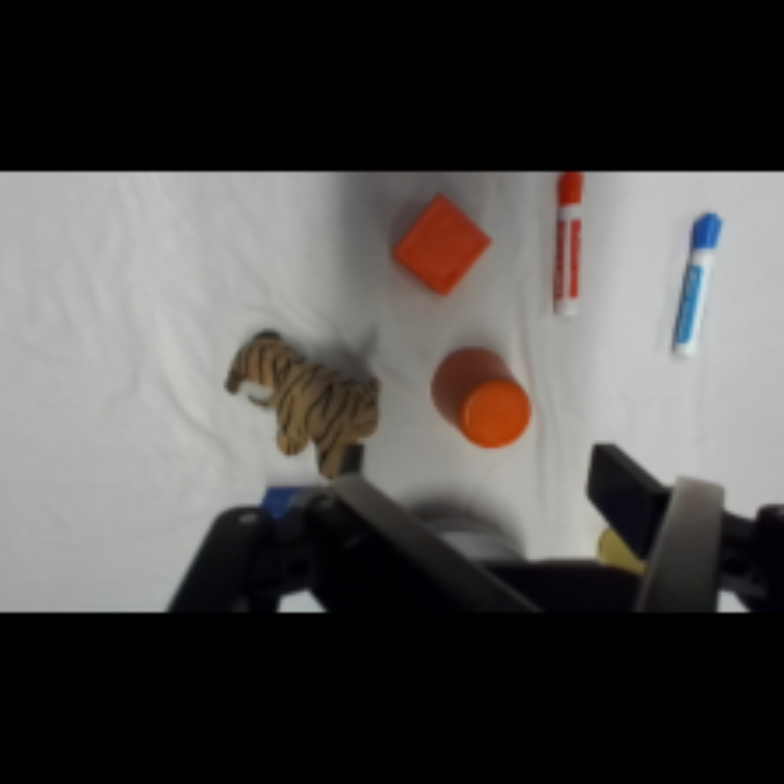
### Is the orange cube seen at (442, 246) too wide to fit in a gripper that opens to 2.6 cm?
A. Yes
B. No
A. Yes

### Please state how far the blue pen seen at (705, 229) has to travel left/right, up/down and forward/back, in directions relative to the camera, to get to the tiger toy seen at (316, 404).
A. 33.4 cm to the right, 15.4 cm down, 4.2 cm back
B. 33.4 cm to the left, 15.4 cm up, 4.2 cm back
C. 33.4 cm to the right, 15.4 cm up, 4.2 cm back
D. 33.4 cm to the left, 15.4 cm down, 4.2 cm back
D. 33.4 cm to the left, 15.4 cm down, 4.2 cm back

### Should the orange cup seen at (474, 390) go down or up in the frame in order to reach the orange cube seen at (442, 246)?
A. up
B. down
A. up

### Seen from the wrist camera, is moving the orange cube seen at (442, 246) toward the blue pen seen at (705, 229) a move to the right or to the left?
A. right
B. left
A. right

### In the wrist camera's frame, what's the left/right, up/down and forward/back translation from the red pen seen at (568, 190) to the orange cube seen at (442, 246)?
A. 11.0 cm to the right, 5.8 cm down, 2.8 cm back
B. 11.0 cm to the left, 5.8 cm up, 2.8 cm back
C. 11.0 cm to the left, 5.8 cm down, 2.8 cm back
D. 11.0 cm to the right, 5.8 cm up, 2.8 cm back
C. 11.0 cm to the left, 5.8 cm down, 2.8 cm back

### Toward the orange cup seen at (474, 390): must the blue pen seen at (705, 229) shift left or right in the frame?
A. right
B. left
B. left

